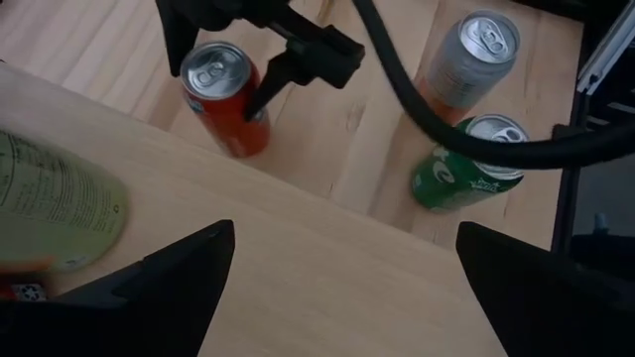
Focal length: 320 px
pixel column 208, row 254 range from camera: 9 centimetres
pixel column 322, row 241 vs pixel column 526, row 273 nearer camera: pixel column 526, row 273
distance pixel column 322, row 241 to pixel column 182, row 211: 9 centimetres
viewer distance to pixel column 241, row 204: 20 centimetres
depth to pixel column 182, row 211: 20 centimetres
pixel column 81, row 105 depth value: 21 centimetres
depth of pixel column 115, row 224: 18 centimetres
